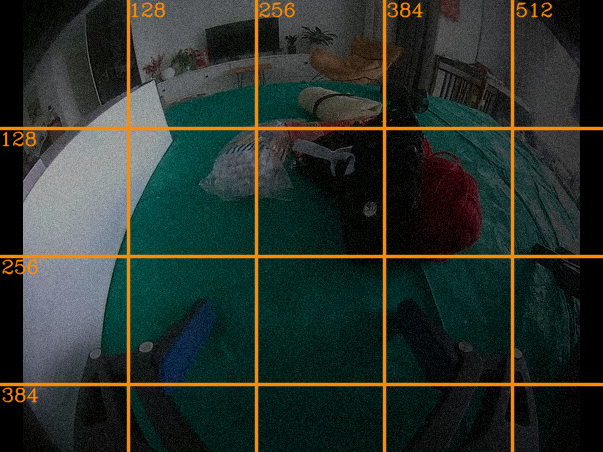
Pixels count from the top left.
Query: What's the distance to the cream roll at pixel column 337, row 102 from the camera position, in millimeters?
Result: 222
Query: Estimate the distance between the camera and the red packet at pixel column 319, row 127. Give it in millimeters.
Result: 191
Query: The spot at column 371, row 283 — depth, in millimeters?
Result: 121
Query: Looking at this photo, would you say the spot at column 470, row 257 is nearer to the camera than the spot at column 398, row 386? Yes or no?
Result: no
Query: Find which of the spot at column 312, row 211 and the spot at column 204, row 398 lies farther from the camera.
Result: spot at column 312, row 211
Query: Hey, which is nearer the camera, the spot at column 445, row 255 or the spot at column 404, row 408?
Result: spot at column 404, row 408
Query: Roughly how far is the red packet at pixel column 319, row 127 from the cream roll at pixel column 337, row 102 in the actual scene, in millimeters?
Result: 68
